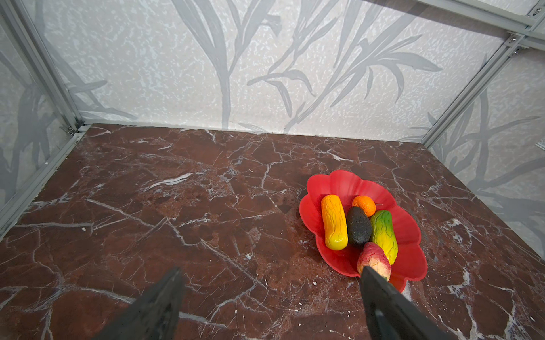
Question: Suppose you drive the end effector forward by 40 cm. Would you still come up short of the dark oval fruit seen at (358, 225)?
Answer: No.

Question: State the distance between the gripper fingertips and the small orange ball.
Answer: About 38.8 cm.

Question: If you want to line up with the yellow-orange curved fruit seen at (333, 221), is it a left or a right move?
Answer: Right.

Question: How far the fingers are from the green-yellow fruit seen at (383, 232)?
Answer: About 36.3 cm.

Question: Give the along-axis distance from the fingertip plane to the yellow-orange curved fruit seen at (333, 221).
Answer: About 23.7 cm.

Question: For alignment with the dark oval fruit seen at (358, 225), would you move the gripper left or right?
Answer: Right.

